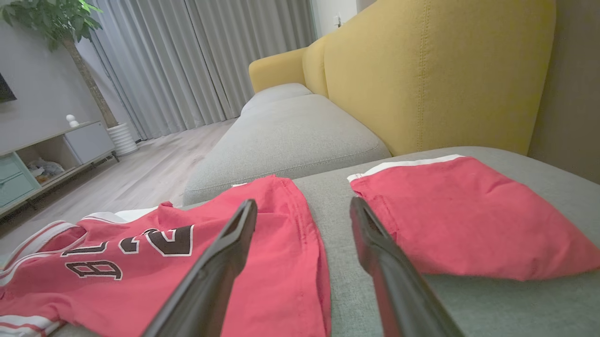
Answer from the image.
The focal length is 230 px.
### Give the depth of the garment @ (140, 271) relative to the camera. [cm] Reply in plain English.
From the lens, the garment @ (140, 271) is about 25.0 centimetres away.

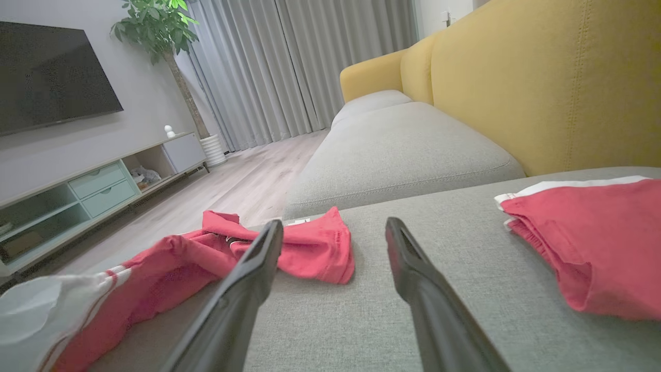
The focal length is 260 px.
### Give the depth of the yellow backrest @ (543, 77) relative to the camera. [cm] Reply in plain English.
From the lens, the yellow backrest @ (543, 77) is about 45.6 centimetres away.

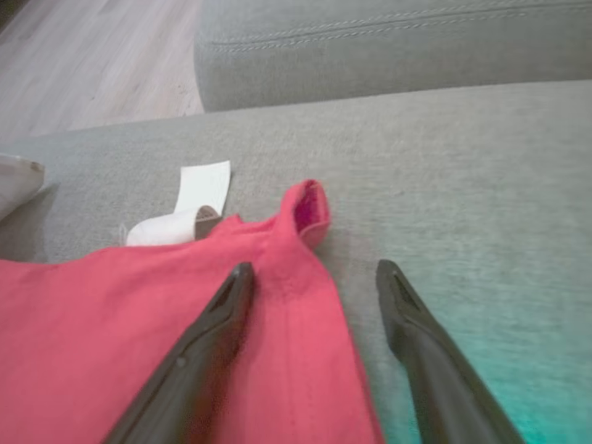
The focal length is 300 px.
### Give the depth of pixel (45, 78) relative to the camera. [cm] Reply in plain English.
From the lens, pixel (45, 78) is about 127.2 centimetres away.

